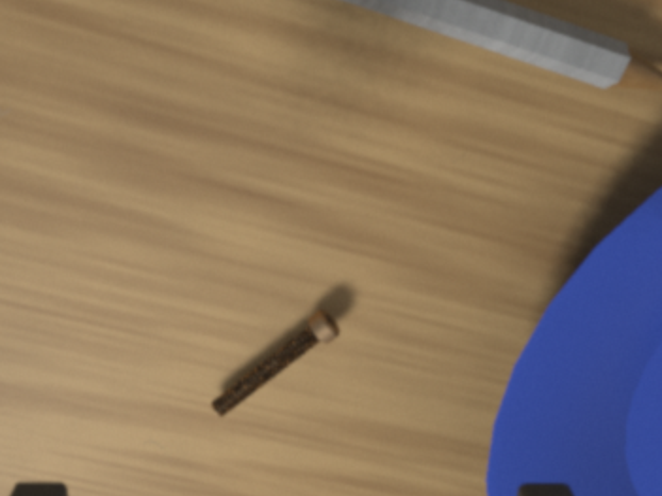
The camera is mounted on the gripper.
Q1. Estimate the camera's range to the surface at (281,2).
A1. About 0.146 m.

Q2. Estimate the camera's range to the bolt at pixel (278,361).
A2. About 0.176 m.

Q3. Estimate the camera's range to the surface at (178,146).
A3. About 0.157 m.

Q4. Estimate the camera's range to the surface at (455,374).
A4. About 0.188 m.

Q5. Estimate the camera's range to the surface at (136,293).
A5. About 0.172 m.

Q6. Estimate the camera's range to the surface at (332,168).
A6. About 0.162 m.

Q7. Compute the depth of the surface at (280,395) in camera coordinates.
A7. Its depth is about 0.187 m.

